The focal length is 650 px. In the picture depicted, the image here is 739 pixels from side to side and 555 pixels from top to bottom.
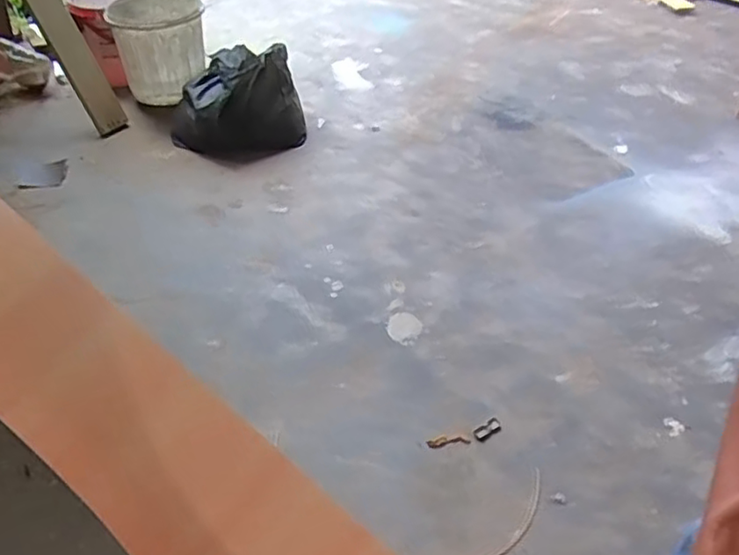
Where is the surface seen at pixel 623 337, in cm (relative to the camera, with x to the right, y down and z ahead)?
(39.5, 9.4, 105.1)

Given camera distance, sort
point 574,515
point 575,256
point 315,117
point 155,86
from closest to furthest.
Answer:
point 574,515 < point 575,256 < point 155,86 < point 315,117

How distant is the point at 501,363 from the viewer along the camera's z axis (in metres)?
0.987

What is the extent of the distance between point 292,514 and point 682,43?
1925mm

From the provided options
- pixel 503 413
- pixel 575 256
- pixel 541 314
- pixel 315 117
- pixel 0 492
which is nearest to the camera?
pixel 0 492

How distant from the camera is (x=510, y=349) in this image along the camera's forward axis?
39.80 inches

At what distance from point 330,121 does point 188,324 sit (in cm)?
66.9

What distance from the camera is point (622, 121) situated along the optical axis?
1540 millimetres

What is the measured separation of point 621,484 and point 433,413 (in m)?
0.251

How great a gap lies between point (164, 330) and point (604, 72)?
4.336 ft

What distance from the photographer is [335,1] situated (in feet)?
6.311

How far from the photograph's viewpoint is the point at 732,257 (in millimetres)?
1218

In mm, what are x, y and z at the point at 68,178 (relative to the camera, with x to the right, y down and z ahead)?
(-575, -188, 1197)

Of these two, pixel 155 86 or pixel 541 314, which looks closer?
pixel 541 314

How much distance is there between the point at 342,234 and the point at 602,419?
1.690ft

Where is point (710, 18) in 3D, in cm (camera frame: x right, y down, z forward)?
(99.0, -75.7, 199.2)

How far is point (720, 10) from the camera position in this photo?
203.0 centimetres

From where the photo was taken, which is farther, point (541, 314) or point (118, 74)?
point (118, 74)

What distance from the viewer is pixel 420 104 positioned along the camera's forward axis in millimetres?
1522

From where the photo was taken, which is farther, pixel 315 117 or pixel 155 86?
pixel 315 117

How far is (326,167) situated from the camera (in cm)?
133.0

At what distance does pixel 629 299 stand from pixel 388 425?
0.500m

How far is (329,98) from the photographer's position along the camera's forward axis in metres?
1.521
